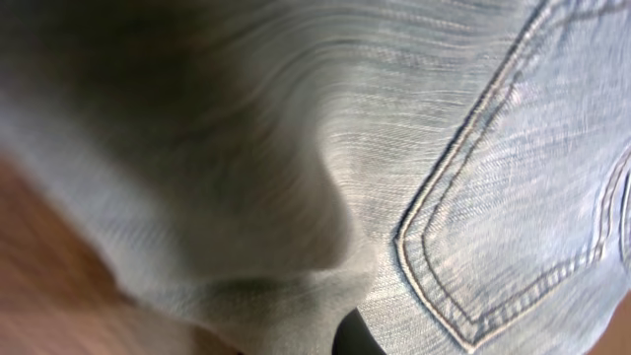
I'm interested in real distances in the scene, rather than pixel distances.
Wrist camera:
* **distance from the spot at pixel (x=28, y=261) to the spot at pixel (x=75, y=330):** 2 centimeters.
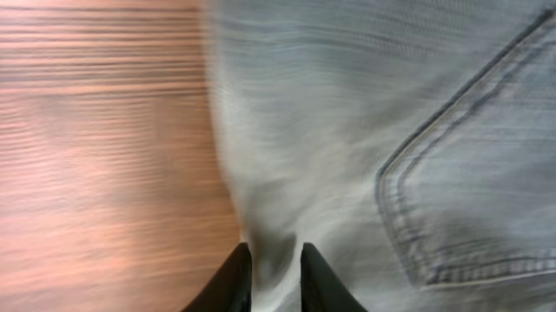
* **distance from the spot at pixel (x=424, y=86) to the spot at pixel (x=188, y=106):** 10 centimeters.
